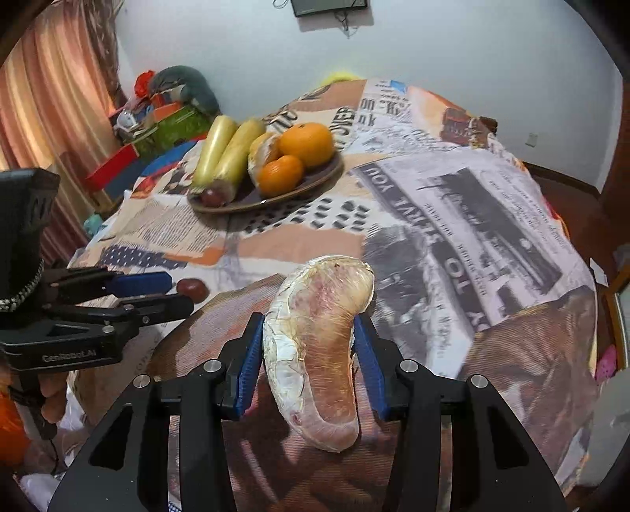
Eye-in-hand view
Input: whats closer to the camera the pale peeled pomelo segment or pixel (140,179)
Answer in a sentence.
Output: In this photo, of the pale peeled pomelo segment and pixel (140,179), the one closer to the camera is the pale peeled pomelo segment.
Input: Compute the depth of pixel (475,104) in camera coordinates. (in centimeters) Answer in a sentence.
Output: Seen from the camera, pixel (475,104) lies at a depth of 94.9 centimeters.
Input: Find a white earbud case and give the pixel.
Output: I don't see the white earbud case anywhere in the frame.
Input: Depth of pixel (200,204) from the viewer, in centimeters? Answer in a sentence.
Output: Along the camera's viewing axis, pixel (200,204) is 24.5 centimeters out.
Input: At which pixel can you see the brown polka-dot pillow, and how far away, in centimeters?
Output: I can't find the brown polka-dot pillow in this picture.
